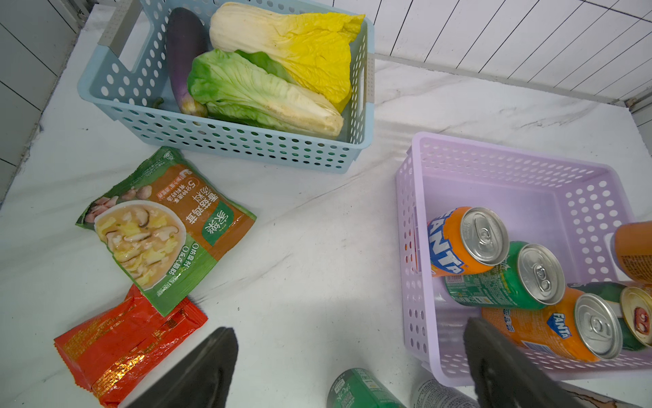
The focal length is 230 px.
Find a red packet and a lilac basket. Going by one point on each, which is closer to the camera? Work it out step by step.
Red packet: pixel (119, 344), depth ≈ 21.0 cm
Lilac basket: pixel (558, 200), depth ≈ 39.8 cm
Comparison: 21.0 < 39.8
Closer: red packet
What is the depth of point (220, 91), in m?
0.242
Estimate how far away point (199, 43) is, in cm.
29.6
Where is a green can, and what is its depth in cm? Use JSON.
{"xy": [526, 282], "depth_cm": 21.6}
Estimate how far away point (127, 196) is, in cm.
25.0
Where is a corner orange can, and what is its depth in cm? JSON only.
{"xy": [467, 233], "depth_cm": 21.8}
